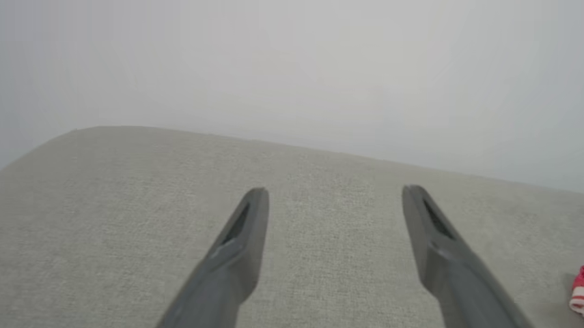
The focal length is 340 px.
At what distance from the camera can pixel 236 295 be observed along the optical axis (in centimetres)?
7.9

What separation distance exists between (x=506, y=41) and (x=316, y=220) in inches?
18.05

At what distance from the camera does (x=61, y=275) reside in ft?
0.84

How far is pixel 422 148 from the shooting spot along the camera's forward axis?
2.015 ft

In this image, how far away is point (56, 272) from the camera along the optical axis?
0.848 feet

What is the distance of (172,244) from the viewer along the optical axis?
0.28m

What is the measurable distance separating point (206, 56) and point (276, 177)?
295mm

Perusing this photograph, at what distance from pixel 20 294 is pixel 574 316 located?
397 millimetres

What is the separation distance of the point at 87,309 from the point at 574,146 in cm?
78.2

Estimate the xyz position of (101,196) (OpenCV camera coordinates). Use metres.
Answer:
(-0.174, 0.029, 0.337)

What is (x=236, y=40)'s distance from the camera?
549 mm

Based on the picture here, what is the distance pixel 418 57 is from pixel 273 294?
1.490ft

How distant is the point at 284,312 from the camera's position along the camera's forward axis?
0.772ft

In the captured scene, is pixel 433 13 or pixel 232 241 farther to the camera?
pixel 433 13

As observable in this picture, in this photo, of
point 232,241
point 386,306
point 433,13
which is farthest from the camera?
point 433,13

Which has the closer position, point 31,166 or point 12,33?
point 31,166

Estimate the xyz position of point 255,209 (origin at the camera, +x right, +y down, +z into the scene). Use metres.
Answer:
(-0.009, 0.012, 0.092)

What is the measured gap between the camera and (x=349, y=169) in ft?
1.35

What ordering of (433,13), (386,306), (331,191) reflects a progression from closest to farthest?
(386,306) < (331,191) < (433,13)

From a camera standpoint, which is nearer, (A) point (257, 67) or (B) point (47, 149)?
(B) point (47, 149)

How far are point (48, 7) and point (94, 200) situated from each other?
1.313 feet

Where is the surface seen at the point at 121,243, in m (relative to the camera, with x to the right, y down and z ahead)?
(-0.131, 0.062, 0.284)

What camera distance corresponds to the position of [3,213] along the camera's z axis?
31.8 cm
